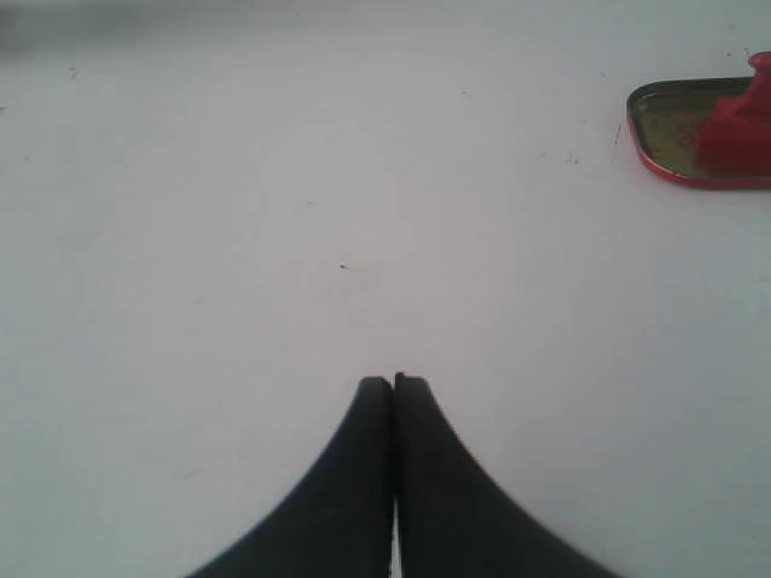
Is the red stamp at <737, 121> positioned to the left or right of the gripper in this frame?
right
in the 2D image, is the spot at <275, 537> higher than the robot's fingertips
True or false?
False.
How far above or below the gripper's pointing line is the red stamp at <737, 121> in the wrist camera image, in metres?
0.032 up
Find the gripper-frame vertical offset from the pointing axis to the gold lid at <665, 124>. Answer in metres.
0.027 up
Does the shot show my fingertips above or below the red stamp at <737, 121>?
Below.
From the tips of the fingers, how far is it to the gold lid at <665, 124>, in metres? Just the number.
0.284
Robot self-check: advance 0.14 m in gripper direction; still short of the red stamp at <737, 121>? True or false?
True.
